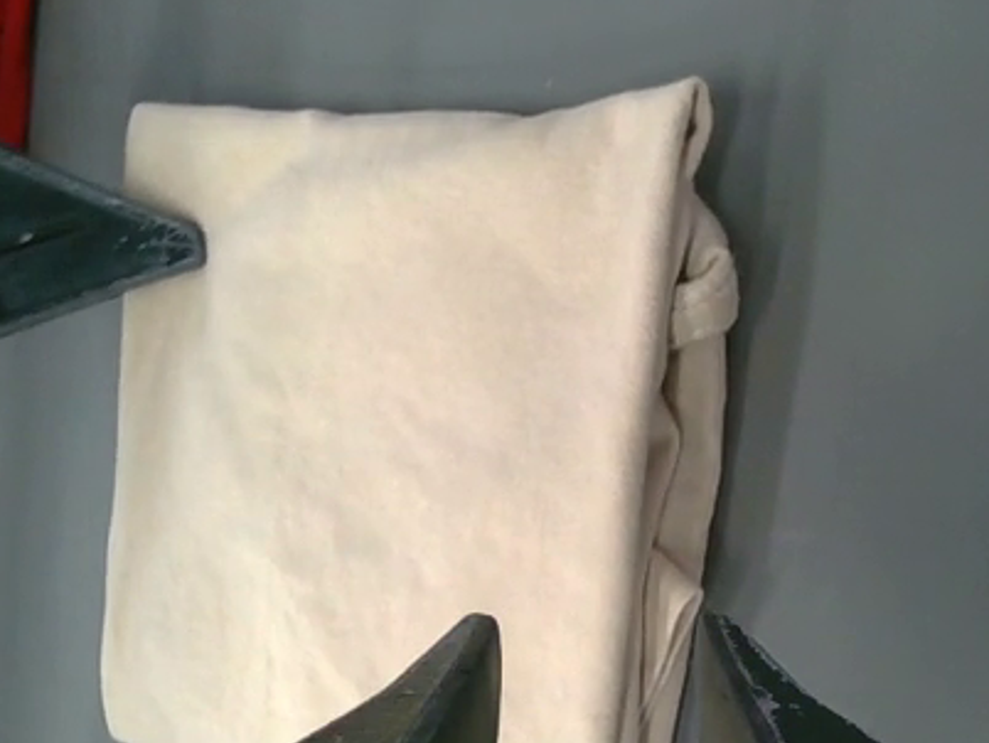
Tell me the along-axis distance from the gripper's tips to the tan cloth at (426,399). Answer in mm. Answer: 91 millimetres
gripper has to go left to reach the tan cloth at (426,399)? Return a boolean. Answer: True
